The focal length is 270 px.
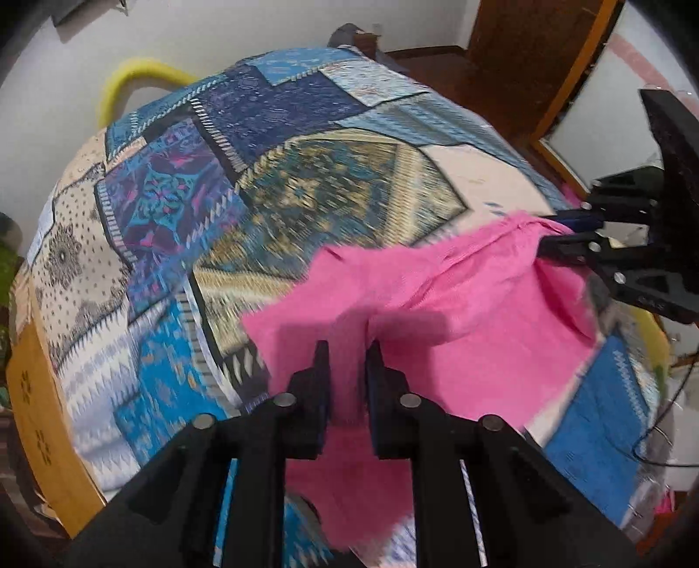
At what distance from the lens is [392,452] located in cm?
6.8

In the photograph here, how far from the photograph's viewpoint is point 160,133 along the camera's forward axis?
11.59 inches

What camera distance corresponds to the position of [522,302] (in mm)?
168

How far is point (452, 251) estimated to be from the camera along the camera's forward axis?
0.145 meters

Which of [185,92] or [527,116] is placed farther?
[527,116]

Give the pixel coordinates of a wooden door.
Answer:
[533, 53]

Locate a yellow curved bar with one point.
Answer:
[129, 75]

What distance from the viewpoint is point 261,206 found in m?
0.216

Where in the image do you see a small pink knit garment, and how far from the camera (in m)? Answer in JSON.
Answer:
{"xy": [459, 306], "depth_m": 0.134}

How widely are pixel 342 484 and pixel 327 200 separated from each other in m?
0.206

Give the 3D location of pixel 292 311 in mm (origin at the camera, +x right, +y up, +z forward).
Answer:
(-33, -17, 150)

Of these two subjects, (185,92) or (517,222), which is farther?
(185,92)

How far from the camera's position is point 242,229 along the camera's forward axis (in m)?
0.210

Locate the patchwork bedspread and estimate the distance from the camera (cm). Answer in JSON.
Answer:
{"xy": [306, 184], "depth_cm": 21.6}

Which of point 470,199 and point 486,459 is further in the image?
point 470,199

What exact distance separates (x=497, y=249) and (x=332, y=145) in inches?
7.03

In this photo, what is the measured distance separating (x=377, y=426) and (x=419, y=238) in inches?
6.46

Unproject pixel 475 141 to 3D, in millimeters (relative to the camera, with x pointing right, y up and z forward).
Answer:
(154, 174, 274)

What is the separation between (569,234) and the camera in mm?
132

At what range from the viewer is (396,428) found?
7.2 cm

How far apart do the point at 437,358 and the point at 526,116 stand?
1.829 metres
